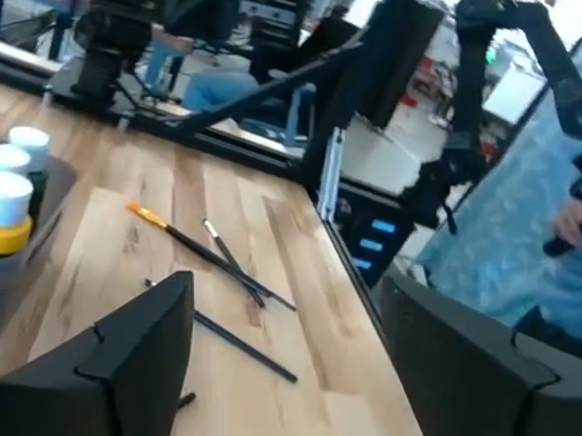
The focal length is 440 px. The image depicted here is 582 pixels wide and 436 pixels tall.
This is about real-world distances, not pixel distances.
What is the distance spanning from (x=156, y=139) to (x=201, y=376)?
421 mm

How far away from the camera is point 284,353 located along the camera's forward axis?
1.202 ft

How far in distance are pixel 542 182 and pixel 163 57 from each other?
171.7cm

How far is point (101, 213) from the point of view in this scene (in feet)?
1.365

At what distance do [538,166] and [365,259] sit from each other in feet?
5.331

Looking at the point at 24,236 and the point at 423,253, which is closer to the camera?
the point at 24,236

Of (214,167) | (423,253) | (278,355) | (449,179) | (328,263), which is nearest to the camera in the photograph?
(278,355)

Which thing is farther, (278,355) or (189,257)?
(189,257)

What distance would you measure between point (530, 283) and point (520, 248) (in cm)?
16.1

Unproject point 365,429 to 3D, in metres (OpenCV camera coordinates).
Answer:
(0.056, 0.161, 0.335)

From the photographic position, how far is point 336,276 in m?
0.523

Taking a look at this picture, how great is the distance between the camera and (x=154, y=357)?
7.4cm

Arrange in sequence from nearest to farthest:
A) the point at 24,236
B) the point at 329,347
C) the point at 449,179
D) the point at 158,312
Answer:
1. the point at 158,312
2. the point at 24,236
3. the point at 329,347
4. the point at 449,179

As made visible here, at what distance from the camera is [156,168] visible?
54.9cm

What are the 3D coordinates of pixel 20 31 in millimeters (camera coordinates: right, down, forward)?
(-1134, -786, 1717)

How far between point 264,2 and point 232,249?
0.800 ft

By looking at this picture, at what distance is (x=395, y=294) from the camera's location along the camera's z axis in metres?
0.096

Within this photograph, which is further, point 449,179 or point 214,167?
point 449,179

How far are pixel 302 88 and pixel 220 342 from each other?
17.84 inches

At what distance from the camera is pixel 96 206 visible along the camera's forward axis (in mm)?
420

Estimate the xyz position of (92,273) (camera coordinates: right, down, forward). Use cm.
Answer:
(-16.2, 4.6, 33.9)

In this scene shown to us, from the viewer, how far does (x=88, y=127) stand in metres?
0.563

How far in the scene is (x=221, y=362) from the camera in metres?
0.323
